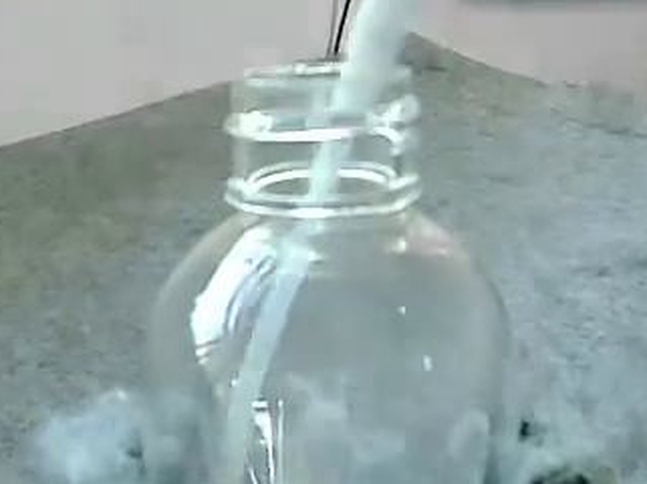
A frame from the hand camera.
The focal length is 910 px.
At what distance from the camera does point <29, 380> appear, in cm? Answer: I'd say 33.9 cm.
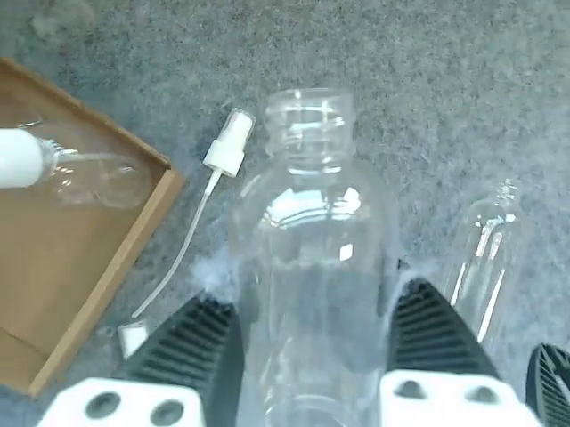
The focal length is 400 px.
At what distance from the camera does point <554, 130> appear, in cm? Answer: I'd say 28.2 cm.
